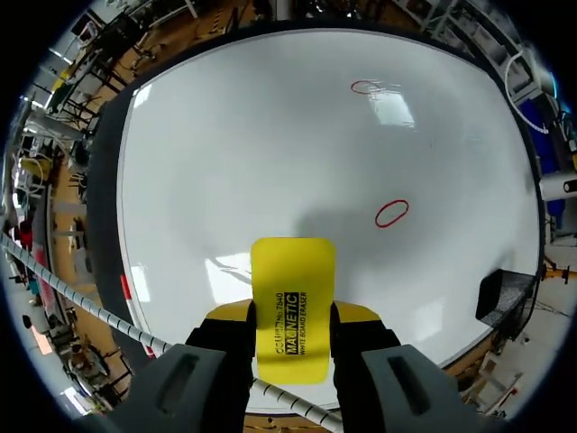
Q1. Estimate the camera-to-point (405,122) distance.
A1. That's 18.0 centimeters.

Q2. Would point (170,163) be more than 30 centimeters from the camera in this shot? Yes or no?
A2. no

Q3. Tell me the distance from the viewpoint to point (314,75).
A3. About 18.7 centimeters from the camera.

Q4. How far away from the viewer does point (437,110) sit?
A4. 17.8 centimeters, roughly.

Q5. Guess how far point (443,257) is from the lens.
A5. 17.2 centimeters or so.

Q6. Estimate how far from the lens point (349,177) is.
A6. Estimated at 18.1 centimeters.

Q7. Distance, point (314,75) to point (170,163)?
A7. The distance is about 21.0 centimeters.

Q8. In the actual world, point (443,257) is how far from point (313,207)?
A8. Close to 17.0 centimeters.

